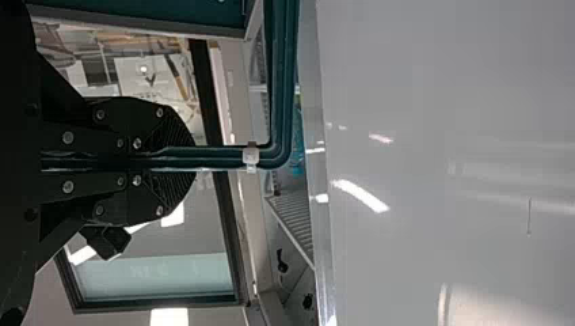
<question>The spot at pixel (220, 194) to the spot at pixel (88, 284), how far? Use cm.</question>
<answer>57.4 cm</answer>
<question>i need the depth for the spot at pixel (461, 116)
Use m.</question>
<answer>0.267 m</answer>
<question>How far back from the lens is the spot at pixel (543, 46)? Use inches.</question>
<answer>10.7 in</answer>
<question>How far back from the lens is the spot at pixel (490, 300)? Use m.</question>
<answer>0.342 m</answer>
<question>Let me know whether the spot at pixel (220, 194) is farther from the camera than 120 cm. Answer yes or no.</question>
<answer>no</answer>
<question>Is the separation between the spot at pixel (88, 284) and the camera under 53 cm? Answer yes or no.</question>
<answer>no</answer>
